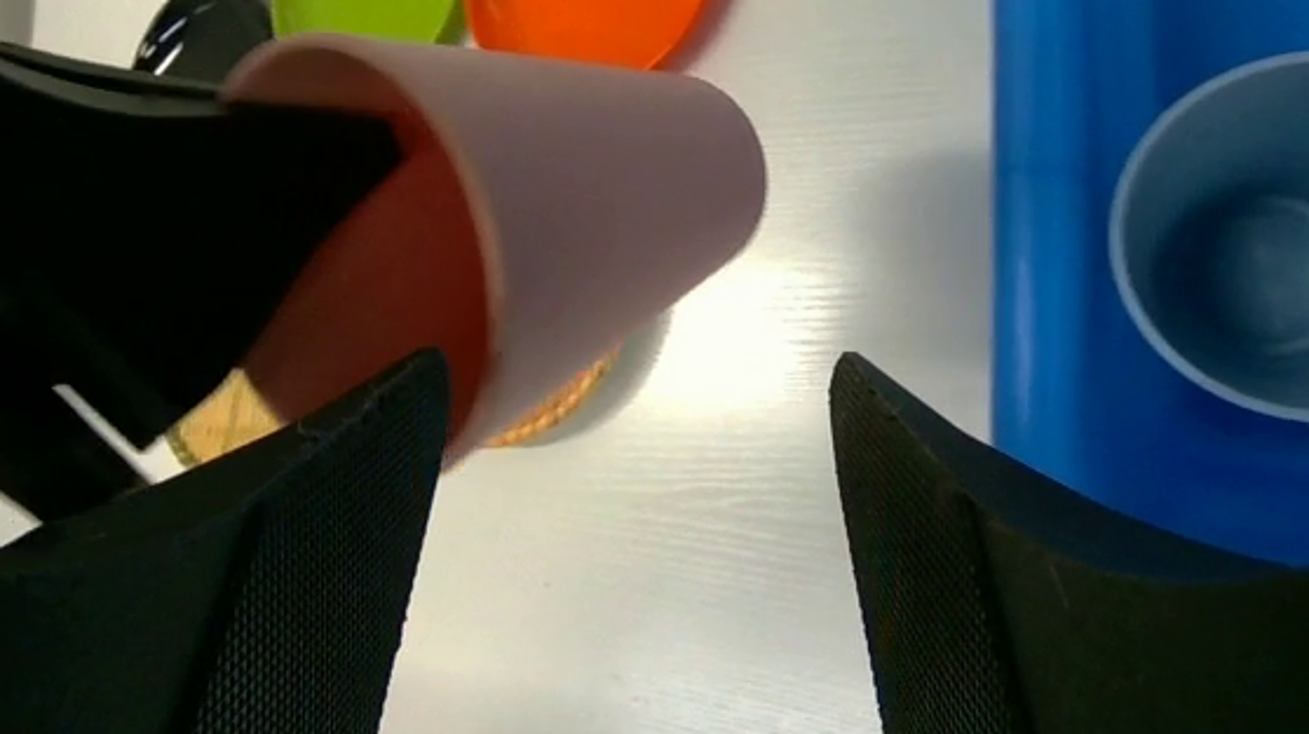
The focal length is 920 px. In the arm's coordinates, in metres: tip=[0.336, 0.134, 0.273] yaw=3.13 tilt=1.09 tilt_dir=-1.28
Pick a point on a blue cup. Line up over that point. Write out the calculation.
Blue cup: pixel (1270, 266)
Where the gripper would land: (966, 377)
Gap right in the picture ≈ 0.107 m
Gap up in the picture ≈ 0.039 m
Picture right, in the arm's axes = (cos(yaw), sin(yaw)) = (cos(3.13), sin(3.13)) = (-1.000, 0.012)
Picture up, in the arm's axes = (-sin(yaw), cos(yaw)) = (-0.012, -1.000)
Move = gap right · picture right + gap up · picture up = 0.107 · (-1.000, 0.012) + 0.039 · (-0.012, -1.000) = (-0.107, -0.038) m
New position = tip + move = (0.336, 0.134) + (-0.107, -0.038) = (0.229, 0.096) m
Distance to move = √((-0.107)² + (-0.038)²) = 0.114 m
Lined up to begin with (within 0.02 m)? 0.114 ≥ 0.02, so no
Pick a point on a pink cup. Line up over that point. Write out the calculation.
Pink cup: pixel (536, 223)
Where the gripper would land: (966, 377)
Gap right in the picture ≈ -0.017 m
Gap up in the picture ≈ 0.025 m
Picture right, in the arm's axes = (cos(yaw), sin(yaw)) = (cos(3.13), sin(3.13)) = (-1.000, 0.012)
Picture up, in the arm's axes = (-sin(yaw), cos(yaw)) = (-0.012, -1.000)
Move = gap right · picture right + gap up · picture up = -0.017 · (-1.000, 0.012) + 0.025 · (-0.012, -1.000) = (0.017, -0.025) m
New position = tip + move = (0.336, 0.134) + (0.017, -0.025) = (0.353, 0.109) m
Distance to move = √(0.017² + (-0.025)²) = 0.030 m
Lined up to begin with (within 0.02 m)? 0.030 ≥ 0.02, so no
